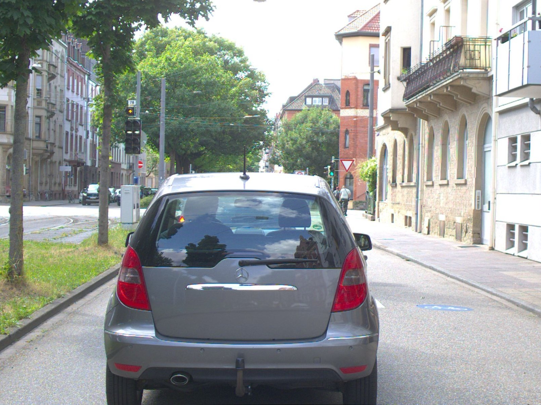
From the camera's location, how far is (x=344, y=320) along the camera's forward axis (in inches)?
276

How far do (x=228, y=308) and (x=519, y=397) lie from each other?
9.60ft

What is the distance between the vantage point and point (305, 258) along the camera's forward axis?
23.5 ft

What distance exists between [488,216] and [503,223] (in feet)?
9.37

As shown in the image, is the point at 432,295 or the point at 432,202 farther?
the point at 432,202

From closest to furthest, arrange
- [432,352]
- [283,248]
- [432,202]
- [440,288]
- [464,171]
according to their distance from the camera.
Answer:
[283,248], [432,352], [440,288], [464,171], [432,202]

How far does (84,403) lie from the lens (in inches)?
314

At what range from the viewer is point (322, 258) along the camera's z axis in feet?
23.5

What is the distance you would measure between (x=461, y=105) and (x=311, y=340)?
28851 mm

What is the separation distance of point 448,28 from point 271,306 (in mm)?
33263

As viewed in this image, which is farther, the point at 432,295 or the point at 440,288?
the point at 440,288

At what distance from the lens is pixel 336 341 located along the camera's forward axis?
7.06m

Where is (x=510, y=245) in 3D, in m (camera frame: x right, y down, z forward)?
(5.91, 1.06, 28.48)

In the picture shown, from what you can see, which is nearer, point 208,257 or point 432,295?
point 208,257

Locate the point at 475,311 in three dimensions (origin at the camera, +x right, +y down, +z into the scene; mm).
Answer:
(2648, 1399, 14962)

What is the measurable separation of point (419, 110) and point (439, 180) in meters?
2.55

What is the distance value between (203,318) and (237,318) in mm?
207

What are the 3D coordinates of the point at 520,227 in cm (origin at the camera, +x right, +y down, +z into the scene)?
(603, 60, 2787)

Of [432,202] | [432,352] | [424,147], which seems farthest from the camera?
[424,147]

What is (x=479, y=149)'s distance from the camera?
33.0 m

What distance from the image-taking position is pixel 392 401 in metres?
8.28

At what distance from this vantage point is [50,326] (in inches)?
487

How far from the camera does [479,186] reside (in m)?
32.8
